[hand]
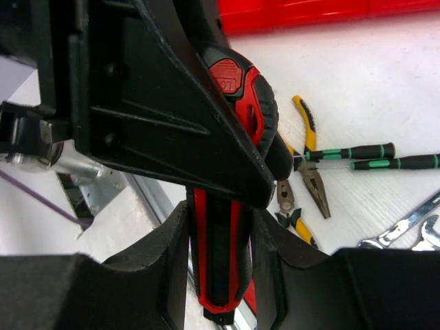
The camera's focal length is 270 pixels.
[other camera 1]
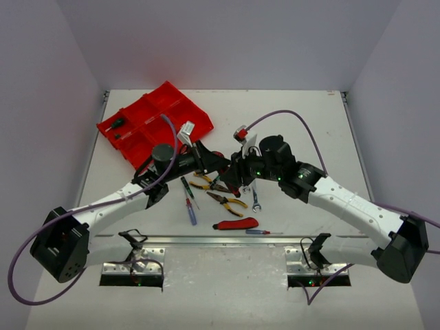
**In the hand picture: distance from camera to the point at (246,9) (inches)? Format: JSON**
{"result_in": 15.2}

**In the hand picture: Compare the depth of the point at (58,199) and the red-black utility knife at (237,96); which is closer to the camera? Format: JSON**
{"result": "red-black utility knife at (237,96)"}

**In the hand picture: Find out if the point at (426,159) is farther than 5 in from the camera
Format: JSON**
{"result": true}

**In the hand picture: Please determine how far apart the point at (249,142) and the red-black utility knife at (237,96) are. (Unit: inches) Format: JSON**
{"result_in": 0.8}

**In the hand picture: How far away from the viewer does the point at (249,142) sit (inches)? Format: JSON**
{"result_in": 4.2}

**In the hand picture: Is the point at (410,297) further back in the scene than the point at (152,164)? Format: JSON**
{"result": false}

